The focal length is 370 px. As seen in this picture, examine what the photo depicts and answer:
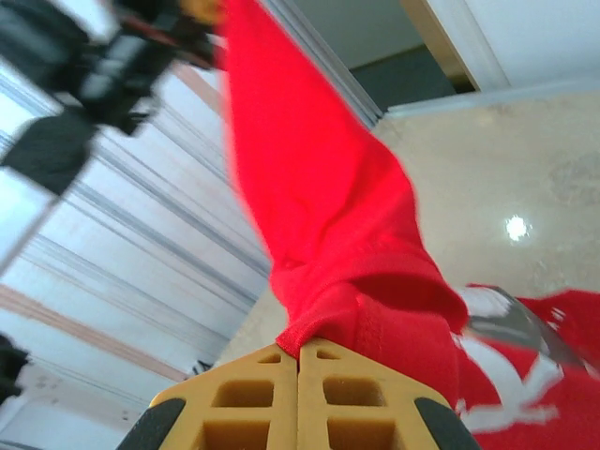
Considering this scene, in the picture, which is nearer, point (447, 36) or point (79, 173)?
point (79, 173)

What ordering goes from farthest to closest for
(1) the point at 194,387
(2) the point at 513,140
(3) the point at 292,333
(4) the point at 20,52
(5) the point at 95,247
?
(5) the point at 95,247
(2) the point at 513,140
(4) the point at 20,52
(3) the point at 292,333
(1) the point at 194,387

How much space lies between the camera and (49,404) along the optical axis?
0.383m

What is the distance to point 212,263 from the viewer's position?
0.813 metres

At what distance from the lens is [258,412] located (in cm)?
6.1

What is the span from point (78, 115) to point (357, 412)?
14.22 inches

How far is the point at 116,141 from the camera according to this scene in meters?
0.688

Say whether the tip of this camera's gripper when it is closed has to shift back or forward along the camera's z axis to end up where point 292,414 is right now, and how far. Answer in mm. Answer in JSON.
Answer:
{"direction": "back", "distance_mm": 31}

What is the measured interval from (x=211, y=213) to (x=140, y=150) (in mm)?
188

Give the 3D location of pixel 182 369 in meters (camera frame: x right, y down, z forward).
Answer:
(-0.256, 0.326, 0.815)

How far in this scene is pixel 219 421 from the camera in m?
0.059

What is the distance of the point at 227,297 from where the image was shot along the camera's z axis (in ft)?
2.758

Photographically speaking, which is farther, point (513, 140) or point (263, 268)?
point (263, 268)

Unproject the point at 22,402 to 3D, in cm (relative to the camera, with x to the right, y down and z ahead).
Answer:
(-27.7, 18.1, 36.9)

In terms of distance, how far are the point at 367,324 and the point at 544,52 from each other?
2.360ft

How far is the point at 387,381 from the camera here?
71 millimetres

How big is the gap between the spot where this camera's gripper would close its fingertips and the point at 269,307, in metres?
0.680

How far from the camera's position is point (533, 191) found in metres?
0.480

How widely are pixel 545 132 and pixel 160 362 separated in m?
0.822

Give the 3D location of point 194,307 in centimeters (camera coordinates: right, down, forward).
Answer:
(-22.6, 18.7, 80.7)

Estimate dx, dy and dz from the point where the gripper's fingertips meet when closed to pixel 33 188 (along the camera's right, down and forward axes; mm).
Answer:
(-237, -64, 233)

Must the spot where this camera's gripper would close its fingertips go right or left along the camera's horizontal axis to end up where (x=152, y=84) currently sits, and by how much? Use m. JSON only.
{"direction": "left", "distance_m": 0.134}

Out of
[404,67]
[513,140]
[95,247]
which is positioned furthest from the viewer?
[404,67]

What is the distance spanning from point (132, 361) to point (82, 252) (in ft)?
0.823

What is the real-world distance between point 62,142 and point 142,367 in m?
0.596

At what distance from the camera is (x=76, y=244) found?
2.233 ft

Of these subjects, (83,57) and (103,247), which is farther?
(103,247)
